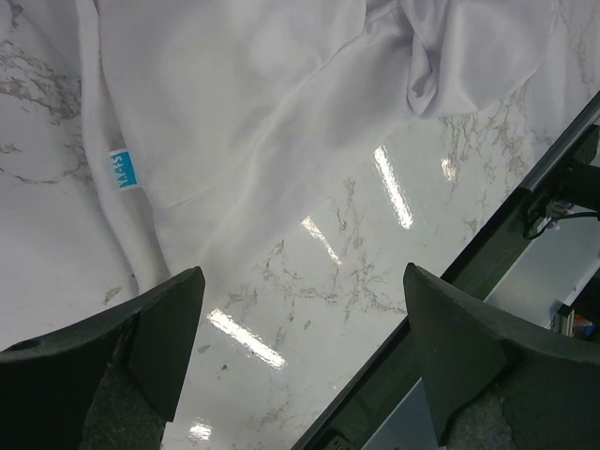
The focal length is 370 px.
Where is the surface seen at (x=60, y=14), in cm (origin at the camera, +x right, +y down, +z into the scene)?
(-11.2, -9.7, 16.6)

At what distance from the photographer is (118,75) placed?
0.609 ft

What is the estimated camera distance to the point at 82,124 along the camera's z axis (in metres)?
0.187

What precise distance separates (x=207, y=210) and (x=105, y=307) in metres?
0.088

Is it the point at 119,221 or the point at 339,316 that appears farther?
the point at 339,316

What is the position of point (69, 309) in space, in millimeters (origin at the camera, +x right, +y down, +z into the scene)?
(-142, 50, 219)

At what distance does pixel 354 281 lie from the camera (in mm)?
374

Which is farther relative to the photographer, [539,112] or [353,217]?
[539,112]

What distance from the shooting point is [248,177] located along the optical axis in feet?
0.838

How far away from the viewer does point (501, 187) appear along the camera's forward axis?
482mm

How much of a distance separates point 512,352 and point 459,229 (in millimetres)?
420

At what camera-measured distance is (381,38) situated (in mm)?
268

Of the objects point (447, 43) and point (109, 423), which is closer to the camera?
point (109, 423)

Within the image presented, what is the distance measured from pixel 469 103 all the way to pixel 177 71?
0.232 meters

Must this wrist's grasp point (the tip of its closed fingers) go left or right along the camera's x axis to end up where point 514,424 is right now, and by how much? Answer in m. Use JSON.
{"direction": "right", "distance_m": 0.042}

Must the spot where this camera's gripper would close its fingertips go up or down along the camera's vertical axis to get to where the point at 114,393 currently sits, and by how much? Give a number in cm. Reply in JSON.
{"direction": "down", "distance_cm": 1.8}

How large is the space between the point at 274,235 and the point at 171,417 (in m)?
0.183

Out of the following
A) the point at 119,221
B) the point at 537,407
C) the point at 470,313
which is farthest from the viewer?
the point at 119,221

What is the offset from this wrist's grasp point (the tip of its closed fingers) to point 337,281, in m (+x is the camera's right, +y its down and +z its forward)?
(0.033, 0.035, 0.209)

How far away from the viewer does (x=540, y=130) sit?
1.601 feet

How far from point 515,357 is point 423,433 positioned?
70.5 centimetres

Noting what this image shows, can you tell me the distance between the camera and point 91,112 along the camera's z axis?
0.187 meters

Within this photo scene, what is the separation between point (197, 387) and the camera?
11.98 inches

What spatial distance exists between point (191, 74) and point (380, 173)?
195mm

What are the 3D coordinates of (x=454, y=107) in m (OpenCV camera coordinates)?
(0.121, -0.097, 0.298)

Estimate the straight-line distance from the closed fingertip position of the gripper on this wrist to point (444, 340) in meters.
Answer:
0.063

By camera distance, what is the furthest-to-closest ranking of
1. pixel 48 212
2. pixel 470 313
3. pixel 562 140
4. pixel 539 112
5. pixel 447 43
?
1. pixel 562 140
2. pixel 539 112
3. pixel 447 43
4. pixel 48 212
5. pixel 470 313
